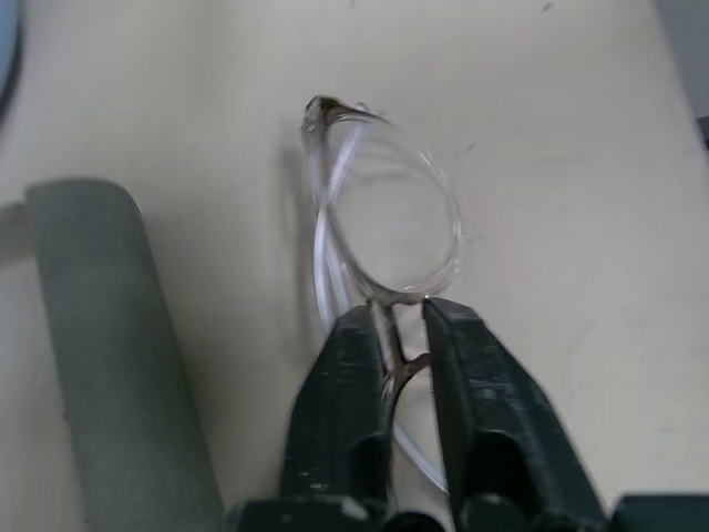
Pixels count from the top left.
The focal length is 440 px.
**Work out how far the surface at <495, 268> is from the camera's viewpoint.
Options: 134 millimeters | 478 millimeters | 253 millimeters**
134 millimeters

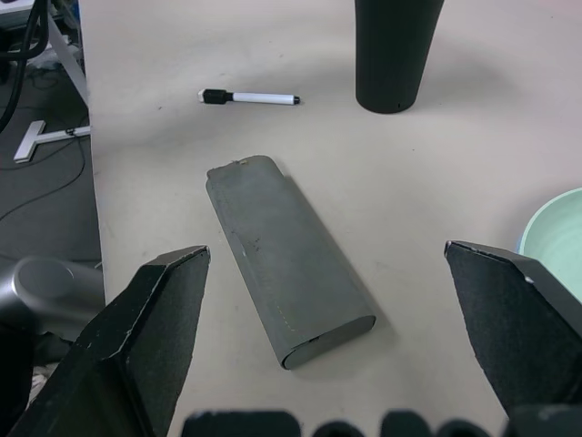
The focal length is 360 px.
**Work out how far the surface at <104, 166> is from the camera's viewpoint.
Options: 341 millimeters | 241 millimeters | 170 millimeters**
341 millimeters

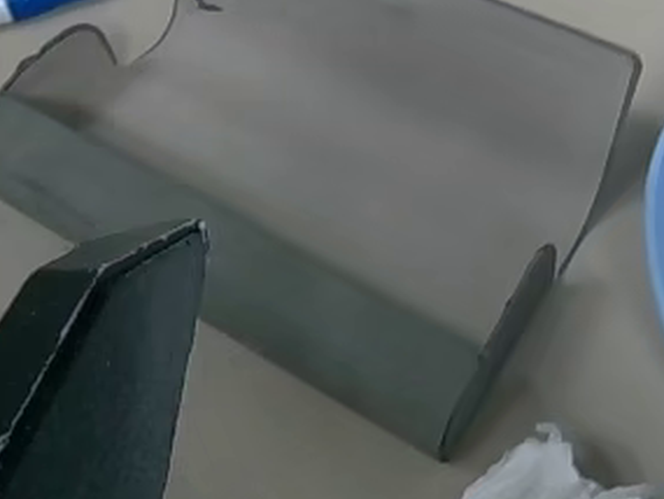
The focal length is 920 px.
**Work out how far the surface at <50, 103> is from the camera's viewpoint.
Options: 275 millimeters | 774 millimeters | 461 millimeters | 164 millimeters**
275 millimeters

